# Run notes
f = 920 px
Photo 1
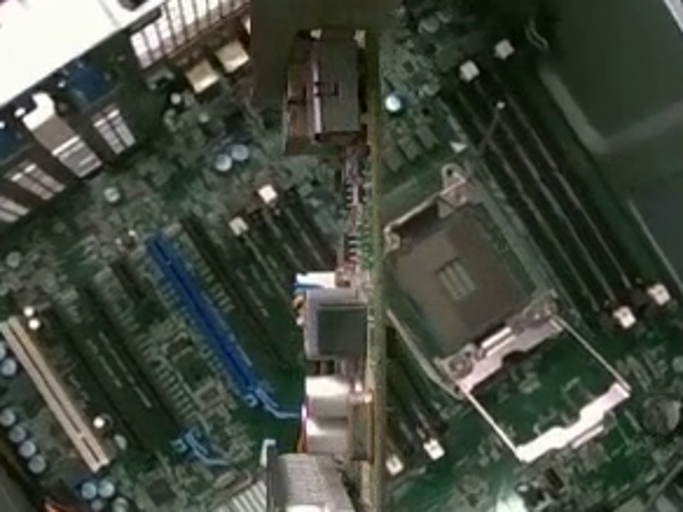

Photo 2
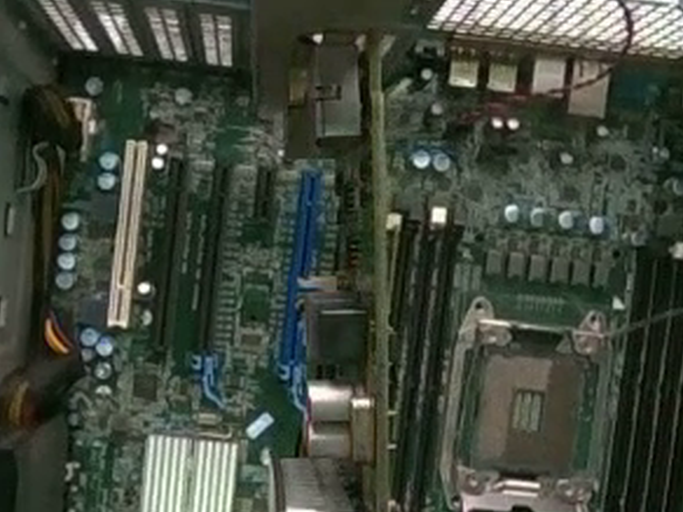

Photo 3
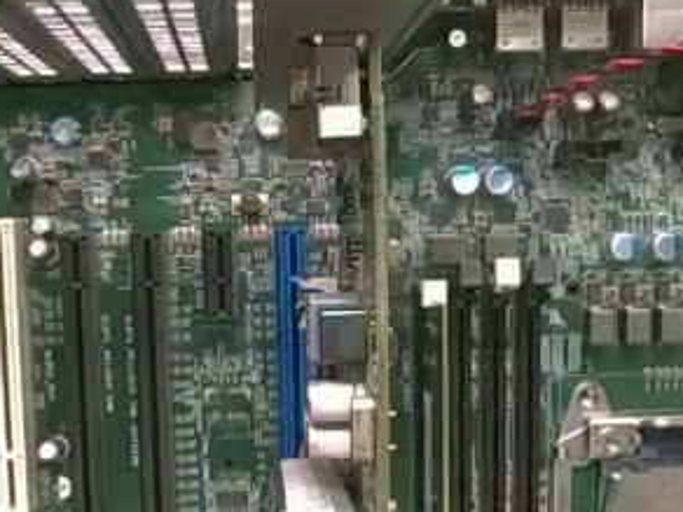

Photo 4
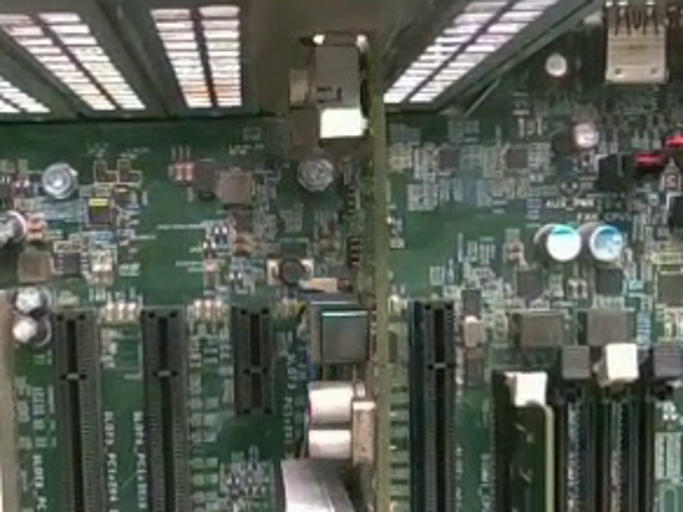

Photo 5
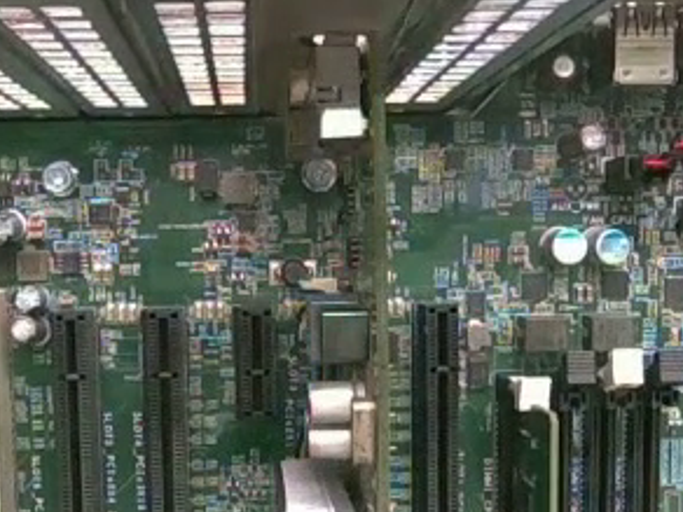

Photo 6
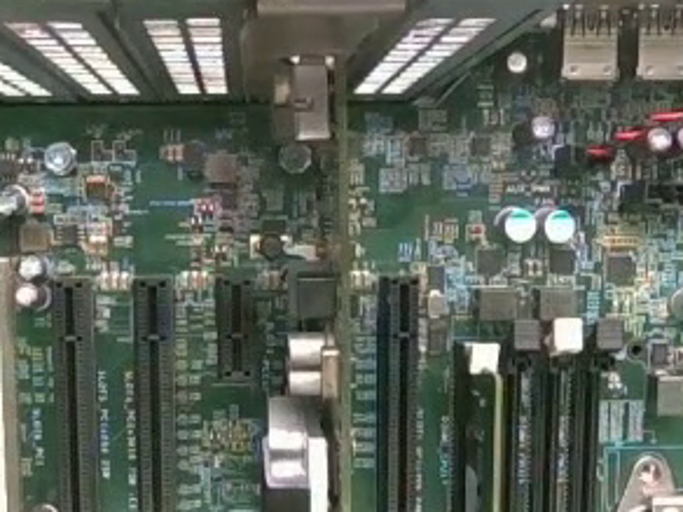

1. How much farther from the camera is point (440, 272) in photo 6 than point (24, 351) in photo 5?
3.4 cm
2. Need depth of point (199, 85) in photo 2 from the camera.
about 43.5 cm
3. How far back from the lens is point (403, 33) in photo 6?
about 15.1 cm
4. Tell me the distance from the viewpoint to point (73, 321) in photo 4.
about 20.2 cm
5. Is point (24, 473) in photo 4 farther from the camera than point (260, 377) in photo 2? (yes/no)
no
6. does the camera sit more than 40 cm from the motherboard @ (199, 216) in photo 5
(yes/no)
no
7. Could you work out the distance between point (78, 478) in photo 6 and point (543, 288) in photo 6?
about 12.8 cm
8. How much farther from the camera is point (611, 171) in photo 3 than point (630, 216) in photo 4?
5.7 cm
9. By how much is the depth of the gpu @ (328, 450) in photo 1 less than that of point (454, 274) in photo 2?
29.5 cm
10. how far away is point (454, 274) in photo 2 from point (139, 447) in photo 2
about 17.1 cm
